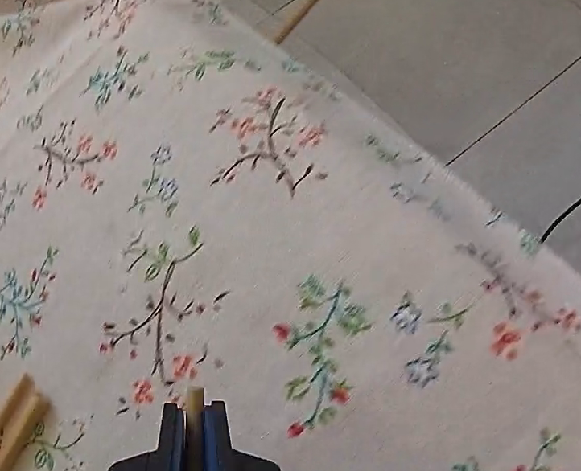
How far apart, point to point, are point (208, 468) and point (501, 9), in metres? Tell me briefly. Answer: Point (208, 468) and point (501, 9) sit about 0.591 metres from each other.
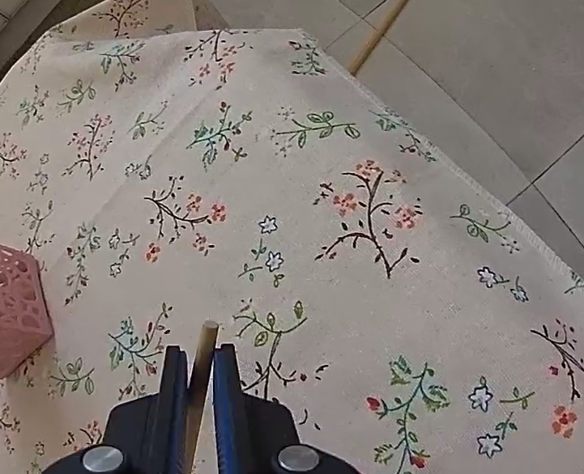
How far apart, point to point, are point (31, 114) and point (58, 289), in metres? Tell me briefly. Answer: Point (31, 114) and point (58, 289) sit about 0.176 metres from each other.
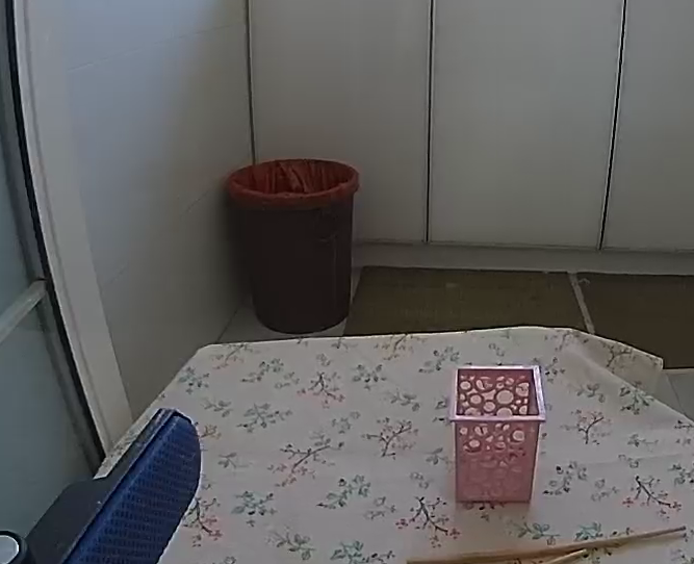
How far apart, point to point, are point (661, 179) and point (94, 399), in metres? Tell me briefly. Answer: Point (661, 179) and point (94, 399) sit about 1.239 metres from each other.
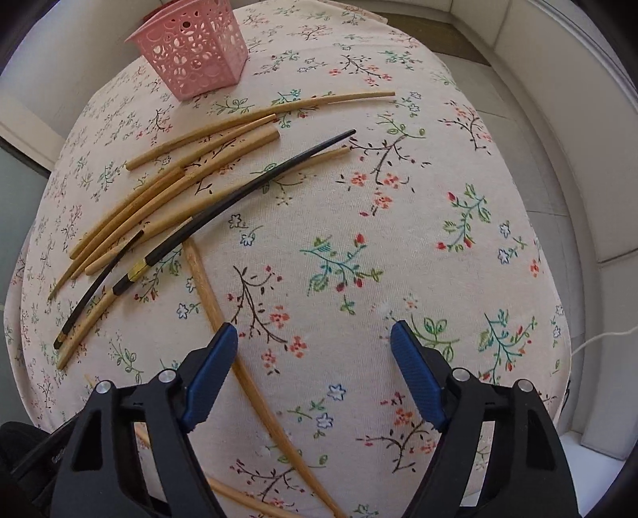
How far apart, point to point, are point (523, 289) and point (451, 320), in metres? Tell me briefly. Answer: Point (523, 289) and point (451, 320) sit about 0.060 metres from each other.
